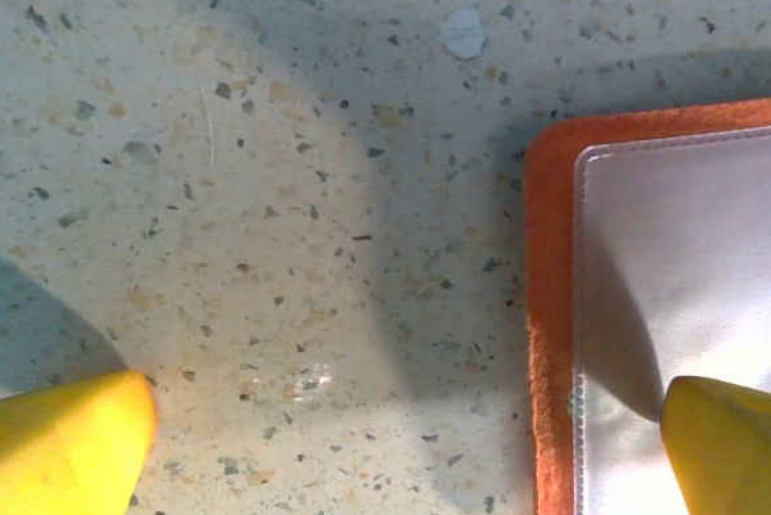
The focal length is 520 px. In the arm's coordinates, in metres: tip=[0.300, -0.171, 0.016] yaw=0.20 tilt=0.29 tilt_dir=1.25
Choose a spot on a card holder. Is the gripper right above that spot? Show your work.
Card holder: pixel (552, 294)
Where the gripper would land: (400, 385)
Offset right in the image ≈ 0.027 m
Offset up in the image ≈ 0.019 m
Image right, in the arm's axes = (cos(yaw), sin(yaw)) = (cos(0.20), sin(0.20)) = (0.980, 0.199)
Image up, in the arm's axes = (-sin(yaw), cos(yaw)) = (-0.199, 0.980)
Move = offset right × image right + offset up × image up = 0.027 × (0.980, 0.199) + 0.019 × (-0.199, 0.980) = (0.023, 0.024) m
Goal = tip + move = (0.300, -0.171) + (0.023, 0.024) = (0.323, -0.147) m
Length of the move = √(0.023² + 0.024²) = 0.033 m
Lined up (within 0.02 m)? 0.033 ≥ 0.02, so no
